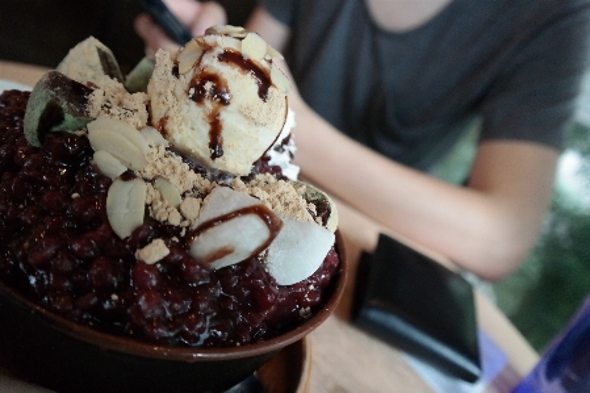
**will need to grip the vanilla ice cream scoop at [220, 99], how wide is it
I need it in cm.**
6.0 centimeters

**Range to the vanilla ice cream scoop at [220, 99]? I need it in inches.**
12.0 inches

